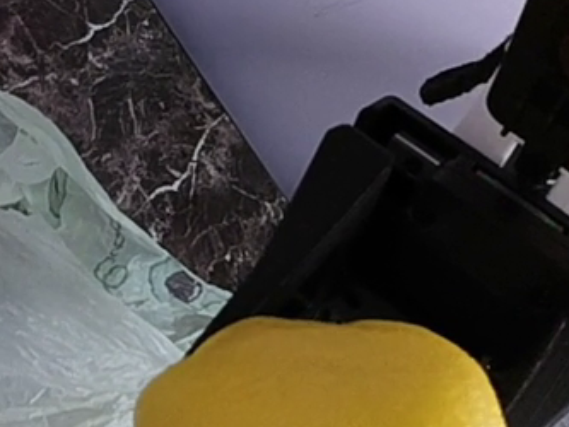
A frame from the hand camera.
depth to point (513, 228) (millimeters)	142
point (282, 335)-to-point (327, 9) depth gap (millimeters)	562
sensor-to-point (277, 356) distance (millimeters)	82
